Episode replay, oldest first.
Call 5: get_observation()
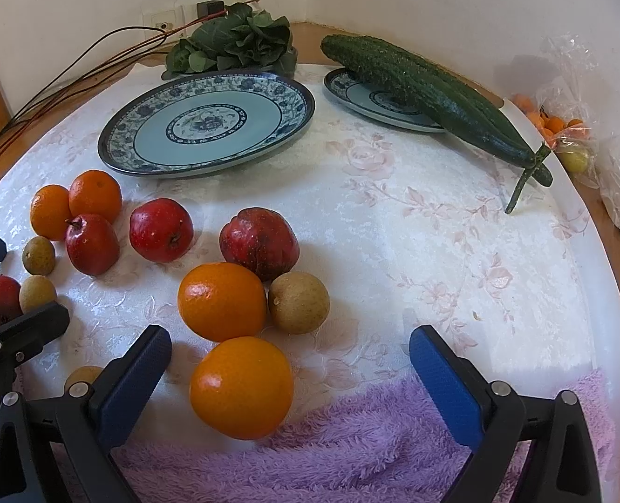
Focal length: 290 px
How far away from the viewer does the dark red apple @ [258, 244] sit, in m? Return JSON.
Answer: {"answer_m": 0.11}
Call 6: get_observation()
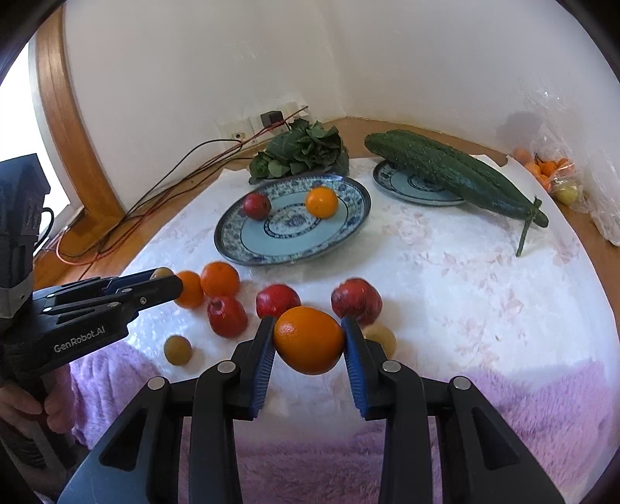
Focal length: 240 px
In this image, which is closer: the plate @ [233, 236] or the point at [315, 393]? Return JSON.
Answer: {"answer": "point at [315, 393]"}
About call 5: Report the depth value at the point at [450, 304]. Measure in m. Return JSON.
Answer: {"answer_m": 0.13}
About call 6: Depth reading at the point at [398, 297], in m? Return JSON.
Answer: {"answer_m": 0.17}
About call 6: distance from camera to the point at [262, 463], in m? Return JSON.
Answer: {"answer_m": 0.10}
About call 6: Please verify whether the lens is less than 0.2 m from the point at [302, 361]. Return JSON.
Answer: {"answer": true}
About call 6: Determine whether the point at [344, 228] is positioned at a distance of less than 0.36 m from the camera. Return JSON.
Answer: {"answer": true}
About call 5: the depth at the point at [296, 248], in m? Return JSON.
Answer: {"answer_m": 0.12}
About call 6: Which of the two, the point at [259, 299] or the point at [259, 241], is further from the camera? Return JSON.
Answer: {"answer": "point at [259, 241]"}
